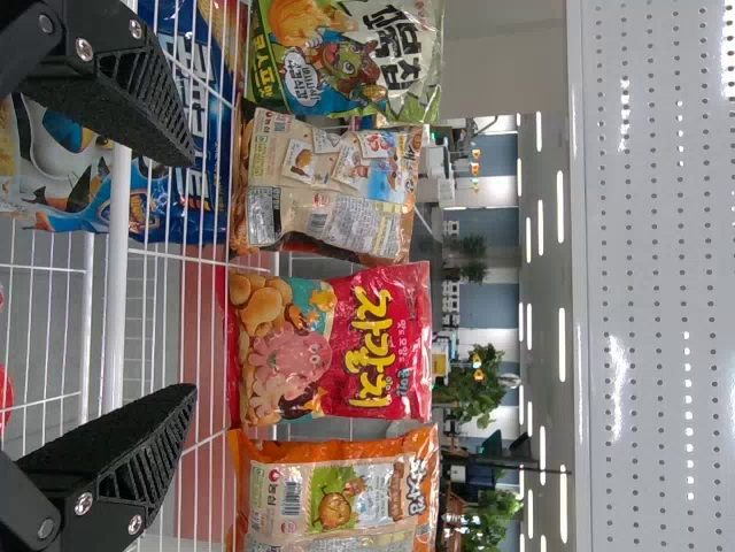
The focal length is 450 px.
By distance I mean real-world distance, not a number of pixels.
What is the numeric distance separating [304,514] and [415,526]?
0.401ft

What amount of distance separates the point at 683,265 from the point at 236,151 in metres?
0.469

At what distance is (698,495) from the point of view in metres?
0.437

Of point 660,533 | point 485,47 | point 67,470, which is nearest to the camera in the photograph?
point 67,470

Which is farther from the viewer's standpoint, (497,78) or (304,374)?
(497,78)

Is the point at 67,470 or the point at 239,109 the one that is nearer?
the point at 67,470

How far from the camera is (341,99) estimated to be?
0.502m

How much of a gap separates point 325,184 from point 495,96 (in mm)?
1870

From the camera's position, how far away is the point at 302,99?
1.620 ft

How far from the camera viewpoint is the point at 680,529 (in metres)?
0.438

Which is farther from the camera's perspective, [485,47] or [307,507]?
[485,47]

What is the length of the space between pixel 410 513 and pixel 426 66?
1.600 feet

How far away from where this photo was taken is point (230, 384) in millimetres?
450

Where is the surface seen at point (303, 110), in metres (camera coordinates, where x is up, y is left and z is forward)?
(0.181, 0.077, 0.503)

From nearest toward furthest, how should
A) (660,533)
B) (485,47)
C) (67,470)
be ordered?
1. (67,470)
2. (660,533)
3. (485,47)

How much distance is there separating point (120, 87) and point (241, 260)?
381 millimetres

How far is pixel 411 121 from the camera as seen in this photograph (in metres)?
0.511

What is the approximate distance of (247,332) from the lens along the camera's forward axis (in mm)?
441

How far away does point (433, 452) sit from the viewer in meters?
0.500

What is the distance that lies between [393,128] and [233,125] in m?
0.174

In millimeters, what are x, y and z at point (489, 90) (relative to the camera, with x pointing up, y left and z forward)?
(820, -524, 2016)

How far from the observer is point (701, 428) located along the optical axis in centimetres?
44.1

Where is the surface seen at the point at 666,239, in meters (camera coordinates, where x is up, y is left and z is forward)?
(0.034, -0.298, 0.454)
